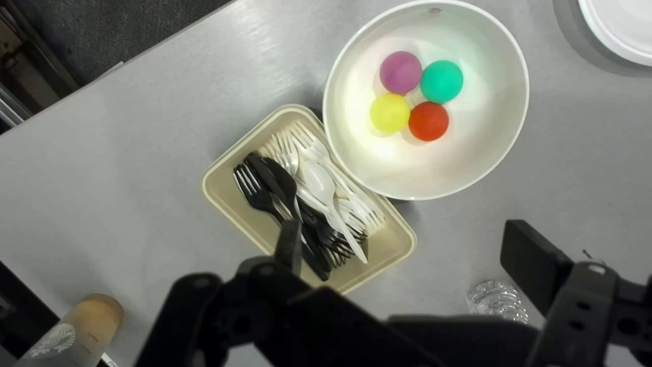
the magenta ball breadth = 3.9 centimetres
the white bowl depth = 33.6 centimetres
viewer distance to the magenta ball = 34.4 centimetres
